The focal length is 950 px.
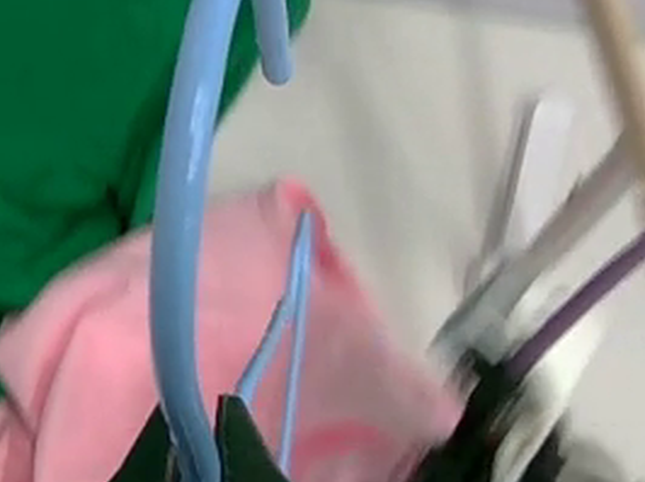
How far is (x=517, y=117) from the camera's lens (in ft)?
2.65

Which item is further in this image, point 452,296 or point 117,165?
point 452,296

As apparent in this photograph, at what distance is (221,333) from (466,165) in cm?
28.2

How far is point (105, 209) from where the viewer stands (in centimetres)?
60.4

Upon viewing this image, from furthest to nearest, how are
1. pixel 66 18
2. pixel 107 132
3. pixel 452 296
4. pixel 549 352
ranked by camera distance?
pixel 452 296
pixel 107 132
pixel 66 18
pixel 549 352

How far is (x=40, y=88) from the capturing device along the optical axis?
1.695 ft

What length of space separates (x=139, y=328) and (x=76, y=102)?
5.37 inches

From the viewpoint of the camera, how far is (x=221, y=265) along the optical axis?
1.983 ft

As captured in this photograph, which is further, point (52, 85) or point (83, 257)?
point (83, 257)

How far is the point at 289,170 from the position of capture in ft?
2.37

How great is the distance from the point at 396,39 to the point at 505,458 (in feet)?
1.77

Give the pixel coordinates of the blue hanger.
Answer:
[200,170]

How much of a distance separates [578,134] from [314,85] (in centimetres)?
22.4

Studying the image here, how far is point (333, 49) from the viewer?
79.3cm

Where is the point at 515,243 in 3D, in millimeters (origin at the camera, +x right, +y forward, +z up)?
(140, 720, -3)

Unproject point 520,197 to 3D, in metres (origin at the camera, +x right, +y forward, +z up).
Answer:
(0.147, 0.740, 0.032)

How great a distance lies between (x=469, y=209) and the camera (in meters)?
0.75

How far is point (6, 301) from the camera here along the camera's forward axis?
21.87 inches
